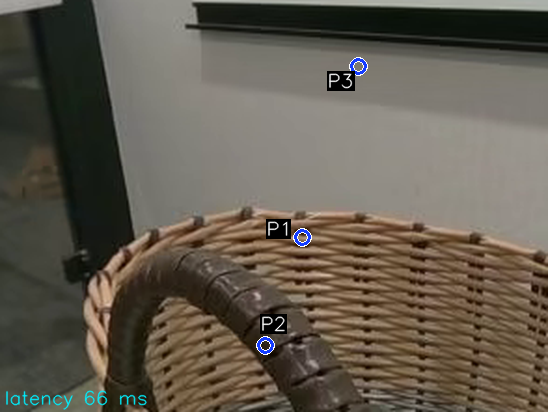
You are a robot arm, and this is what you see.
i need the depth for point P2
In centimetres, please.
13.2cm
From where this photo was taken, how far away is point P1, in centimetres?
45.9cm
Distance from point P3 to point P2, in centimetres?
92.1cm
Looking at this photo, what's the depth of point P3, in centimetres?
101.8cm
